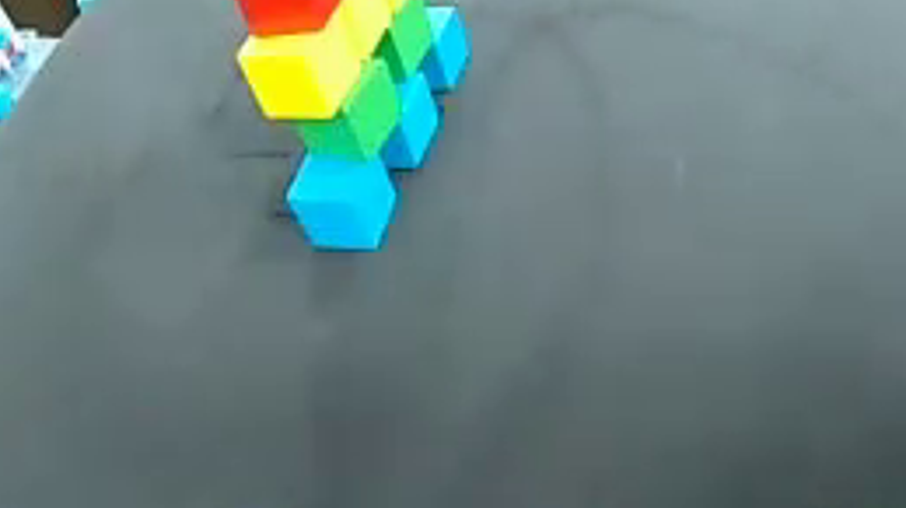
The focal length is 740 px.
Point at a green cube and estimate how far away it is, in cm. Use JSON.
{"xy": [362, 127], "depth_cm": 26.8}
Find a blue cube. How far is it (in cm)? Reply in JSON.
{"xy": [337, 197], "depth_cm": 27.0}
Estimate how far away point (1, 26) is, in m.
1.251
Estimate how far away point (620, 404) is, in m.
0.242
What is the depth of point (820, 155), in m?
0.295
